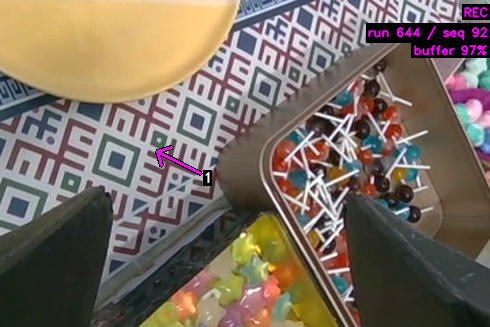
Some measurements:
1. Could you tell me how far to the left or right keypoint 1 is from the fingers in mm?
53 millimetres to the left
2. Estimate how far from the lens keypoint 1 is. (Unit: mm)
337 millimetres
